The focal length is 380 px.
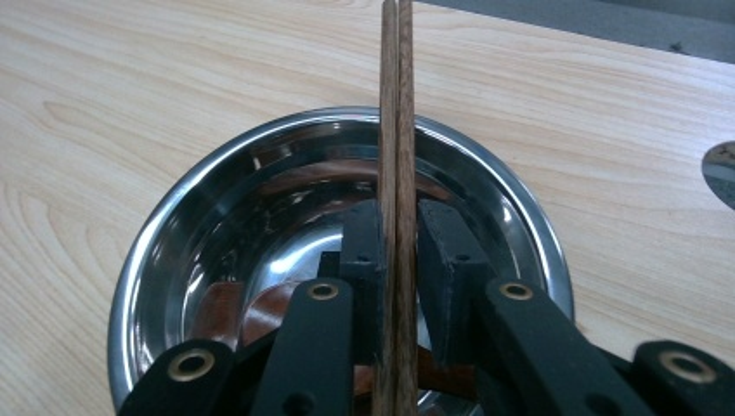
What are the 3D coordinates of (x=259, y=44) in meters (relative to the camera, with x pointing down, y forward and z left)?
(-0.112, 0.256, 0.073)

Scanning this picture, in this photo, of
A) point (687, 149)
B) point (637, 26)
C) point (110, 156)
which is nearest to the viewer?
point (687, 149)

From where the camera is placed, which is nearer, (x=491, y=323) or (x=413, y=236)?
(x=491, y=323)

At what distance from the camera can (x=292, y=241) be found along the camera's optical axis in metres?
0.16

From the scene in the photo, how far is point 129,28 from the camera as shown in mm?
277

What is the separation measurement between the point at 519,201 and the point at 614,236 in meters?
0.08

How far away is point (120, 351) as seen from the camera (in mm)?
104

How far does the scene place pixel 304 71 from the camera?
0.24m

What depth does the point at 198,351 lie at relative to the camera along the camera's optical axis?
5.8 cm

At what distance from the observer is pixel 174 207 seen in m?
0.13

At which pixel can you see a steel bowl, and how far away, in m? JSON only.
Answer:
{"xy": [215, 215], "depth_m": 0.141}

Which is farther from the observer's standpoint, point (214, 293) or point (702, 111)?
point (702, 111)

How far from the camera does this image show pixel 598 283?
0.16 metres

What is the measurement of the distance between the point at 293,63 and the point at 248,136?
4.72 inches

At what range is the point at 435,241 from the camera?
0.267ft

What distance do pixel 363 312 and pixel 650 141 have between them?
19.6cm

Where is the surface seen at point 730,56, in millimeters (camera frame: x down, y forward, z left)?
(-426, 1055, -1025)
